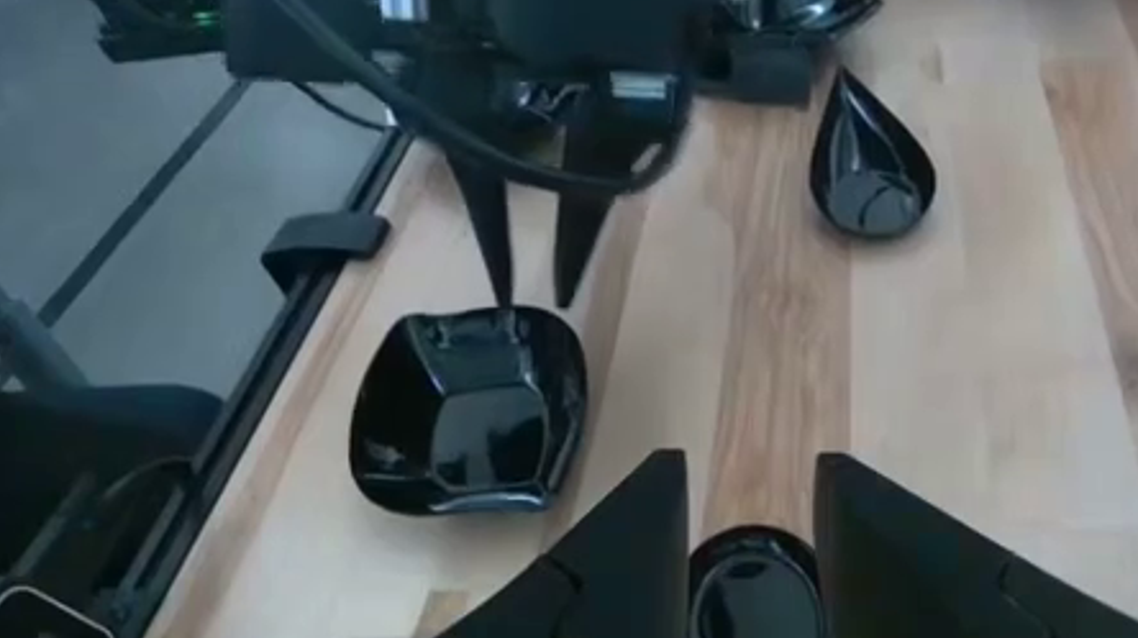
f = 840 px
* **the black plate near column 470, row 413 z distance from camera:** 31.0 centimeters
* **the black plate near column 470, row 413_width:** 8.4 centimeters
